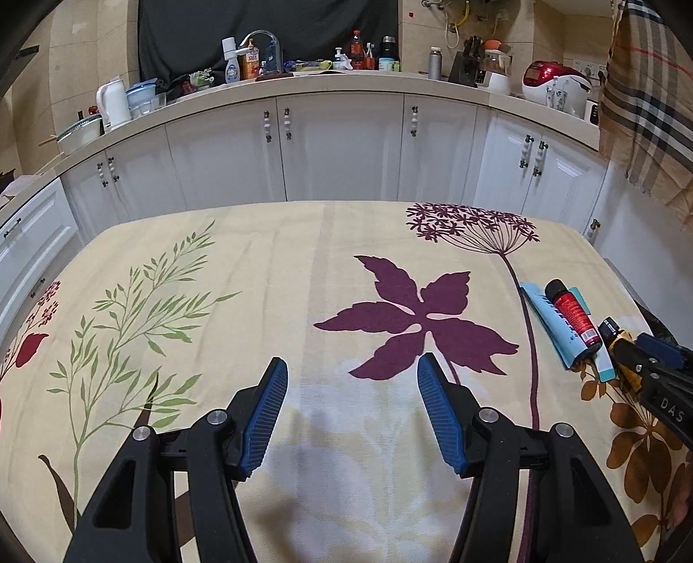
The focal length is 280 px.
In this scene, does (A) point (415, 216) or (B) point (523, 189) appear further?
(B) point (523, 189)

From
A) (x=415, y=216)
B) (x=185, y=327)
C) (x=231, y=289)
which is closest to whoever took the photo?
(x=185, y=327)

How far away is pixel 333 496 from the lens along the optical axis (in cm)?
10.1

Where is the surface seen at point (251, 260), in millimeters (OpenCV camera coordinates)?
(-85, -19, 237)

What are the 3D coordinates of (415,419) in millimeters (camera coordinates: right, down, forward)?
(37, 73, 131)

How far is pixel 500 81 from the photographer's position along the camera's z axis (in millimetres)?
823

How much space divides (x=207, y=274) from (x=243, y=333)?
8.5 cm

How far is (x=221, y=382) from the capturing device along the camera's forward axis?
0.147 metres

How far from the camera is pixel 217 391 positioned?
142 millimetres

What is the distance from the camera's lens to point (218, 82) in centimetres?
107.8

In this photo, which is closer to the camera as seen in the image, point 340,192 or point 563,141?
point 563,141

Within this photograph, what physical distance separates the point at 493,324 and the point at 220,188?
1050mm

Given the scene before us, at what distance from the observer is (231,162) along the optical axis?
2.917ft

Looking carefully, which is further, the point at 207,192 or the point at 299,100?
the point at 207,192

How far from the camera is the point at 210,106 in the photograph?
2.371 ft

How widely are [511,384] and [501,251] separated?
0.492ft

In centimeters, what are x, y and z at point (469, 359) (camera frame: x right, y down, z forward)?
(7.8, 4.9, 15.7)

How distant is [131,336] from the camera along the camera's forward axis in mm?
169

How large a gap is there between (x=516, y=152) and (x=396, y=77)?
1.556ft

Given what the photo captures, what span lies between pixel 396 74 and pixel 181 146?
3.589ft

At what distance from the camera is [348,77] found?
2.367ft

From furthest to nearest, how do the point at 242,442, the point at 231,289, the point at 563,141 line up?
1. the point at 563,141
2. the point at 231,289
3. the point at 242,442

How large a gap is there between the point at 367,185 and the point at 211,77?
3.573 feet
